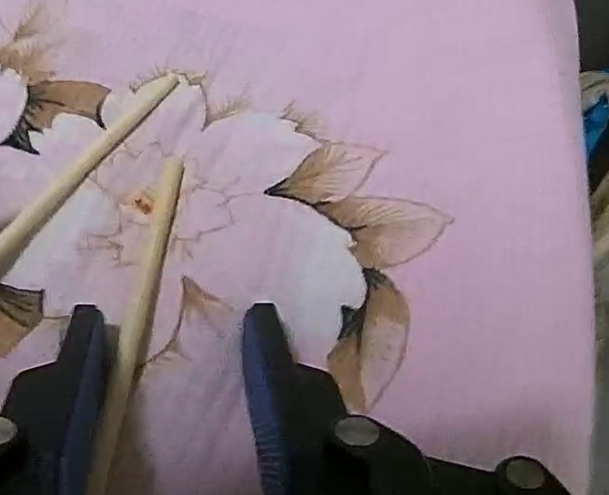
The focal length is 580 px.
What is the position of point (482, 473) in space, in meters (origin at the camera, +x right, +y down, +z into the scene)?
(0.030, 0.036, 0.084)

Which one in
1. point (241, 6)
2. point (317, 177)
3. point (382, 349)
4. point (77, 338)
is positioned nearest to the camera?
point (77, 338)

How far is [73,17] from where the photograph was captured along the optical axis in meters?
0.180

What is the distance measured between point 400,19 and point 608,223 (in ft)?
2.592

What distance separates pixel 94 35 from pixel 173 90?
1.62 inches

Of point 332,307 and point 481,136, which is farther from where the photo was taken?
point 481,136

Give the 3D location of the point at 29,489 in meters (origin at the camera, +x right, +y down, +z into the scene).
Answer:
(-0.036, 0.035, 0.068)

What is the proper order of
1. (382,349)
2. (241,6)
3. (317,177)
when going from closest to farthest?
(382,349) → (317,177) → (241,6)

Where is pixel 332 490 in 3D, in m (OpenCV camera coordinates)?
(0.005, 0.035, 0.078)

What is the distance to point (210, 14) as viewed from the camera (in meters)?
0.182

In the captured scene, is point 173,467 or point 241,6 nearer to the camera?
point 173,467

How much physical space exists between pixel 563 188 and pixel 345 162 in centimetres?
6.3

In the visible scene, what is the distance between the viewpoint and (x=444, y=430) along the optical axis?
0.387ft

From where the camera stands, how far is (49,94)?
0.528 ft

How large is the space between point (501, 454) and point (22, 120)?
158 mm

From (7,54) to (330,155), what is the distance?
11.6 centimetres

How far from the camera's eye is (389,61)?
0.172 metres

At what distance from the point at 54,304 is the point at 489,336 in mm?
102

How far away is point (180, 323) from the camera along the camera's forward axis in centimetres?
12.7

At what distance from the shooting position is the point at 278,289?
0.437 feet

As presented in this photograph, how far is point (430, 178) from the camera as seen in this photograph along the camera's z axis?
0.494 ft

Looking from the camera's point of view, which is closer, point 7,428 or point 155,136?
point 7,428

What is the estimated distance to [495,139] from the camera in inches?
6.18
